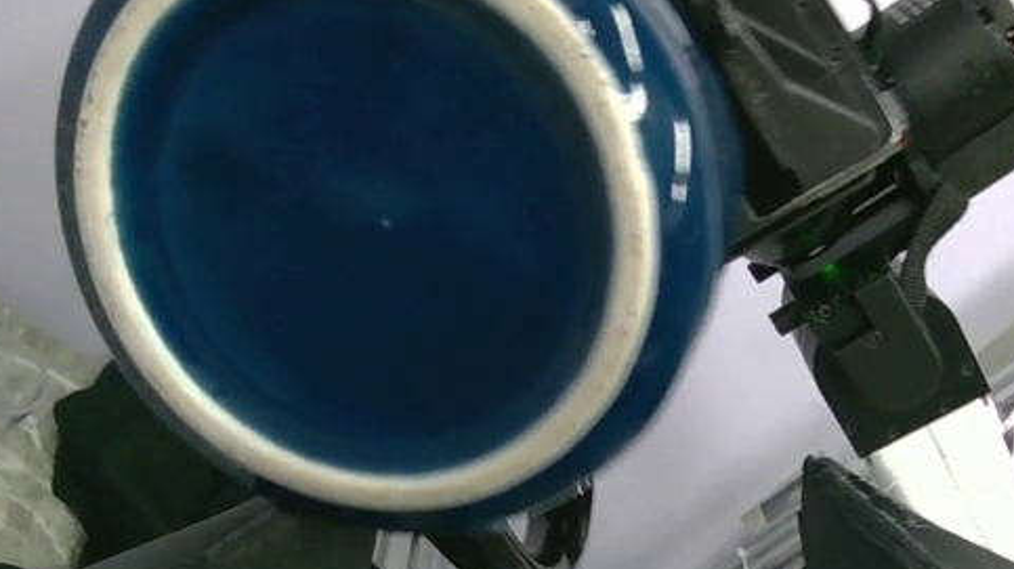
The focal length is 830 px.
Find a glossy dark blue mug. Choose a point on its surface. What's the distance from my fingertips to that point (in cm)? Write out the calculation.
Where the fingertips would meet: pixel (587, 468), depth ≈ 14.9 cm
Glossy dark blue mug: pixel (402, 150), depth ≈ 9.3 cm
Forward = object depth - fingertip depth = 9.3 - 14.9 = -5.6 cm
Right of the fingertips ≈ -1.9 cm
Down from the fingertips ≈ -4.3 cm
Total distance = √(forward² + right² + down²) = √((-5.6)² + (-1.9)² + (-4.3)²) = 7.3 cm
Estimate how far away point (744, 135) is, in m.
0.165
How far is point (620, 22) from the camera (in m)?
0.086
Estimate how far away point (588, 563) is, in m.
0.789
